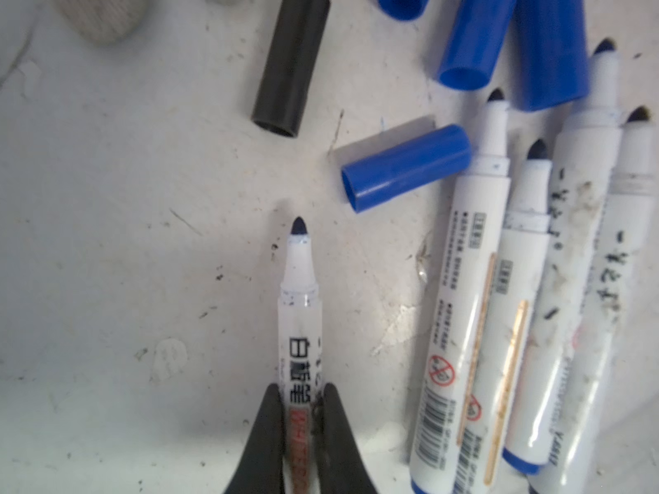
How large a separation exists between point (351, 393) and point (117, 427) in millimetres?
87

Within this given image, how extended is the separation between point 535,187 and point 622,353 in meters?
0.075

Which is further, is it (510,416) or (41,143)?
(510,416)

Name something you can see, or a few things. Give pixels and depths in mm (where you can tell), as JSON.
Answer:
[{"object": "white pen", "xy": [299, 308]}, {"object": "blue pen cap", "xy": [407, 167], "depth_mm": 80}, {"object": "black pen cap", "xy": [290, 64], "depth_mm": 71}]

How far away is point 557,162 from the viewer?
3.61 inches

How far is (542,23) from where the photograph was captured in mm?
80

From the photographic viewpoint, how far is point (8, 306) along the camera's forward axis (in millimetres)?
85

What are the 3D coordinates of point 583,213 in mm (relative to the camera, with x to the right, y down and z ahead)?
(74, -9, 89)

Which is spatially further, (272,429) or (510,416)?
(510,416)

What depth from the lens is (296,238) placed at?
78 mm

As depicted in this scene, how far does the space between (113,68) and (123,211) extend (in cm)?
4.0

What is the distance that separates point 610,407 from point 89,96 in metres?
0.206

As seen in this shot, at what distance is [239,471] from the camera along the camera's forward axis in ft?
0.199

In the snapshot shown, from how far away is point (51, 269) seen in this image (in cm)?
8.4

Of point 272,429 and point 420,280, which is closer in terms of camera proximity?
point 272,429

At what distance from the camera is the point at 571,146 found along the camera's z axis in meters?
0.089

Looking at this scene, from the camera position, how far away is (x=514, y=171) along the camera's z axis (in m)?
0.096

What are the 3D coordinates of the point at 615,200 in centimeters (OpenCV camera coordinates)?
(8.5, -1.3, 9.2)
